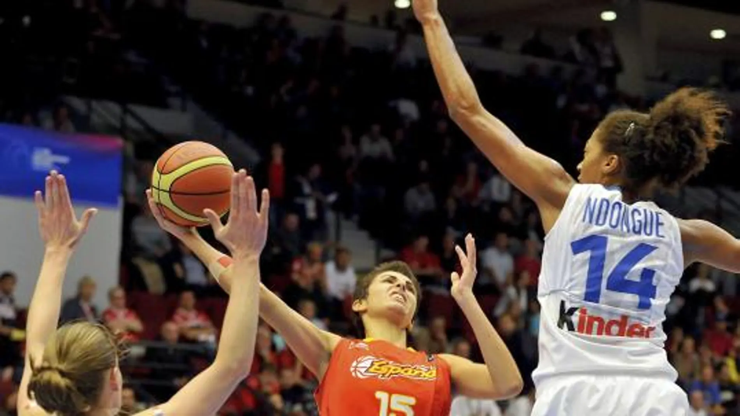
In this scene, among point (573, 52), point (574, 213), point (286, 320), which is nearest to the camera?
point (574, 213)

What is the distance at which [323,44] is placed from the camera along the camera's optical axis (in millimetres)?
20250

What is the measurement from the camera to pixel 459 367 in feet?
17.6

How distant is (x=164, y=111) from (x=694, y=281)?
727cm

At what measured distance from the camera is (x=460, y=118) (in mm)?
4324

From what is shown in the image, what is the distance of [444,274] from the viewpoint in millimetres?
16516

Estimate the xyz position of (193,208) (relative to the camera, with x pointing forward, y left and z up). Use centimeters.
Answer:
(486, 60, 0)

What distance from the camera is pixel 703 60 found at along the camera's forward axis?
28141mm

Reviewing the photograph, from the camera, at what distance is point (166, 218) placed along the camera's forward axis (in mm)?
4820

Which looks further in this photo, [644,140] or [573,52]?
[573,52]

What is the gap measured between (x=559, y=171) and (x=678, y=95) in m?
0.46

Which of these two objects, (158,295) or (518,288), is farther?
(518,288)

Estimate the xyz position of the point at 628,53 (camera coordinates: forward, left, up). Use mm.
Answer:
(25484, -4628, 2772)

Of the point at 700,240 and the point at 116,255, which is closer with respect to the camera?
the point at 700,240

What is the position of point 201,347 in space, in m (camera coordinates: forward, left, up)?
(12.42, 1.46, -1.22)

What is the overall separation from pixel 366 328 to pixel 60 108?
32.3 feet

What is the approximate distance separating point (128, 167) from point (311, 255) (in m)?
2.45

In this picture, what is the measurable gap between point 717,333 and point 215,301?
6853mm

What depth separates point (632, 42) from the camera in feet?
83.3

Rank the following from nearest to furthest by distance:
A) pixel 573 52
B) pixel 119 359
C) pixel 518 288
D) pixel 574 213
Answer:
pixel 119 359, pixel 574 213, pixel 518 288, pixel 573 52

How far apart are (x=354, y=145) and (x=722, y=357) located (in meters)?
5.49

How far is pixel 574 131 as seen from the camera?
21812mm

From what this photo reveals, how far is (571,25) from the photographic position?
26.2 metres
